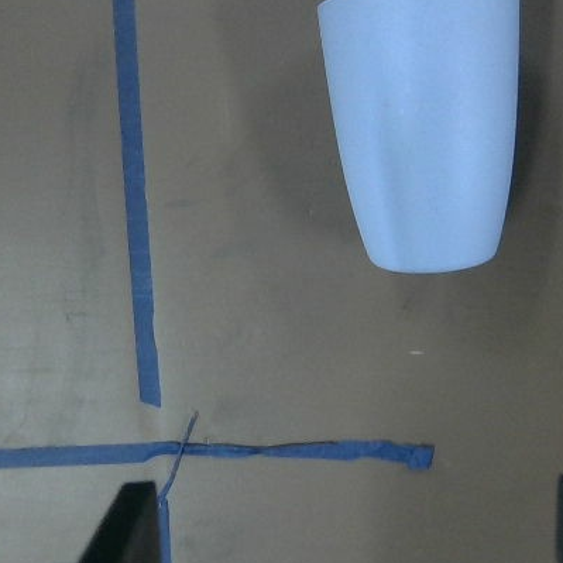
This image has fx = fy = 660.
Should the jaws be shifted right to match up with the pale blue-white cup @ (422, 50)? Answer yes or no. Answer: Yes.
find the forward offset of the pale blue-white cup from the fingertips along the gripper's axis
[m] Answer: 0.084 metres.
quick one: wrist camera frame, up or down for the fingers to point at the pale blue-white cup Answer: Up.
